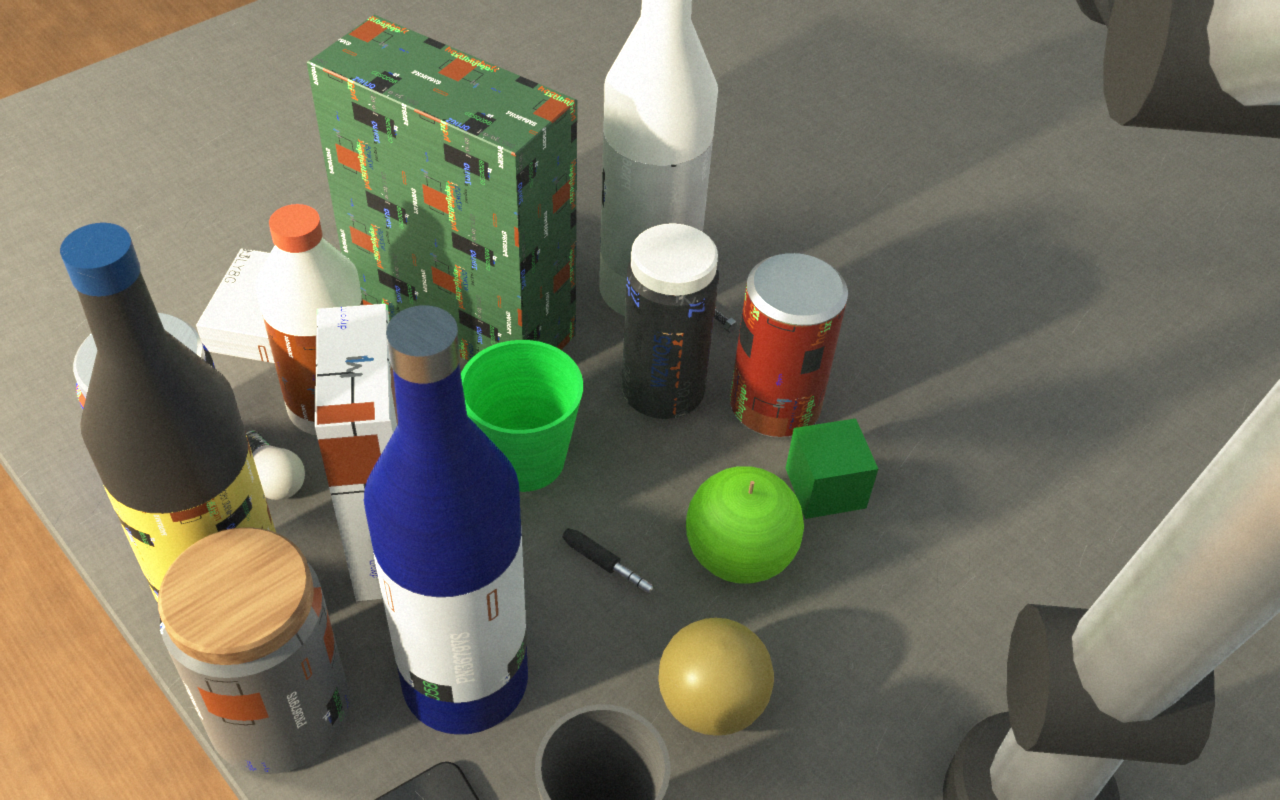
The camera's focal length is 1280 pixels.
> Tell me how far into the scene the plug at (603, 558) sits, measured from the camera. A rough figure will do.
about 32 in
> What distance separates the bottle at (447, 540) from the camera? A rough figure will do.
about 24 in
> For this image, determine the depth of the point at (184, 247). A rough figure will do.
about 39 in
